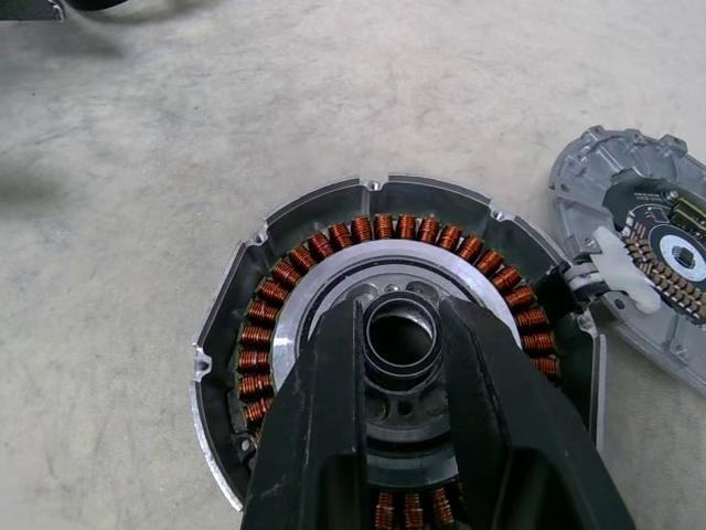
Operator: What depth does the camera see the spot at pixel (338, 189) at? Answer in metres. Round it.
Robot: Looks like 0.12 m.
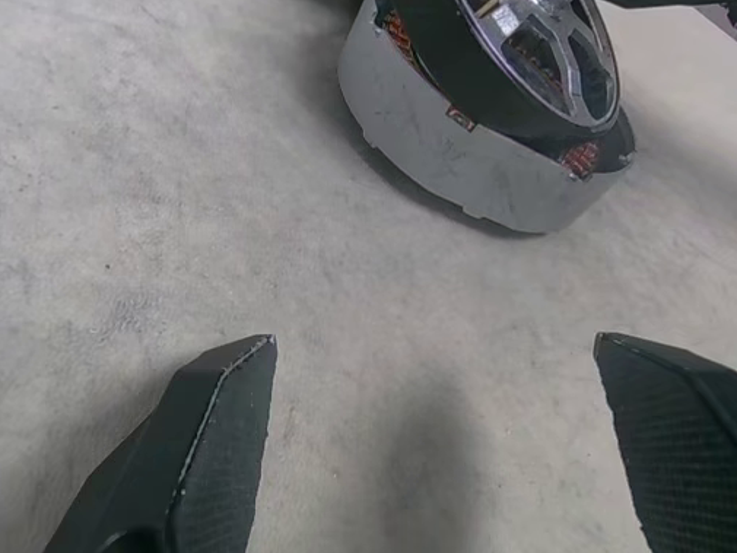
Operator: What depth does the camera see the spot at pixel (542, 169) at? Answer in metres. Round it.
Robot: Looks like 0.13 m.
